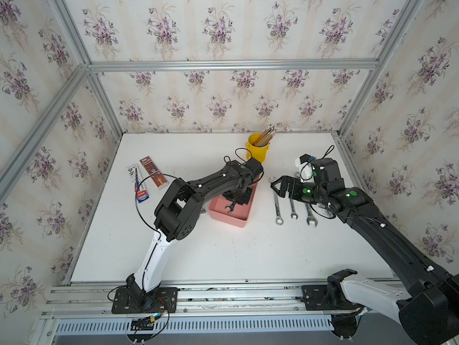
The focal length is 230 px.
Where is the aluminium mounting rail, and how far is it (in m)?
(62, 300), 0.759 m
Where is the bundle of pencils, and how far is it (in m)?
(268, 132), 1.010 m
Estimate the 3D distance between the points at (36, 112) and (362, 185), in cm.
130.5
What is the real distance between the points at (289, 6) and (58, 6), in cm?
78.5
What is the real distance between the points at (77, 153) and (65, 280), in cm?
45.7
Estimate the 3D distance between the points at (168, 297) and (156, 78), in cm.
84.7
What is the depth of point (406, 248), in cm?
45.0
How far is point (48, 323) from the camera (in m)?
0.711
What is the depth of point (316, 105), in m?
1.163
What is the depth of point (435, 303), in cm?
37.6
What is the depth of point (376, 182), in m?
1.029
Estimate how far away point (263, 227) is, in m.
0.918
